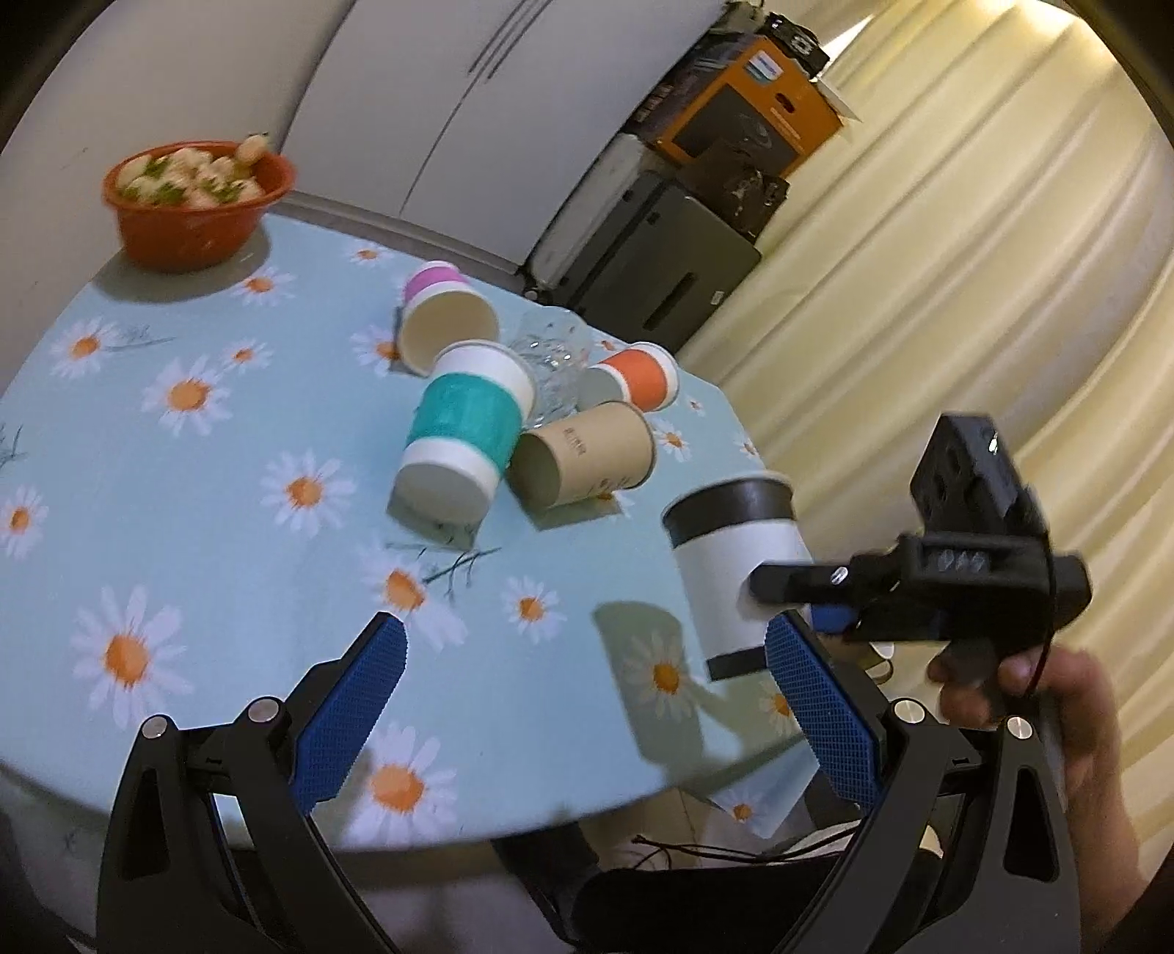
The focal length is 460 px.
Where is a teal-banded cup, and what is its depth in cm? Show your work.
Pixel: (478, 395)
Edges: (416, 412), (513, 450)
Apparent size = sqrt((513 - 416)^2 + (450 - 412)^2) = 104 px
Physical size: about 5.9 cm
Depth = focal length * physical size / apparent size = 460 * 5.9 / 104 = 26.1 cm
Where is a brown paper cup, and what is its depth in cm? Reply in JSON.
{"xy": [593, 452], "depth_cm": 28.9}
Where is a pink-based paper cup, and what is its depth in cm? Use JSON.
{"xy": [442, 312], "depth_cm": 28.7}
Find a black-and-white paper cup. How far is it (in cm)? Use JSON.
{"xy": [727, 528], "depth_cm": 20.2}
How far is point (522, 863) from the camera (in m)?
0.451
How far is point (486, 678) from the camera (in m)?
0.212
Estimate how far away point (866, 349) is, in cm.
91.2
